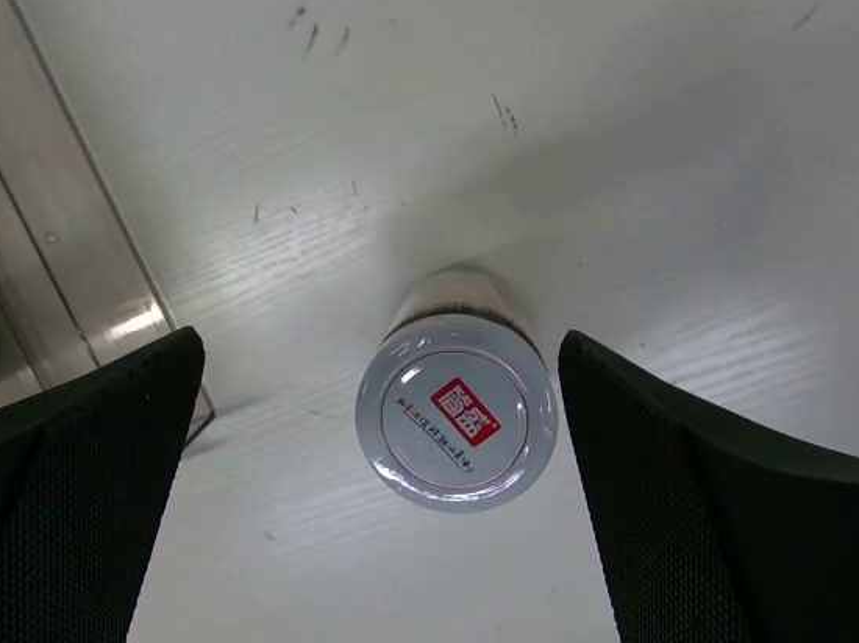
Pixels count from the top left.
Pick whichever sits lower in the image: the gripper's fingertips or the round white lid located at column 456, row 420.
the round white lid located at column 456, row 420
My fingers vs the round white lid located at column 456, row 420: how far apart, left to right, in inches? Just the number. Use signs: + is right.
0.9
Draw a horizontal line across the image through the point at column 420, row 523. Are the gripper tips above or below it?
above
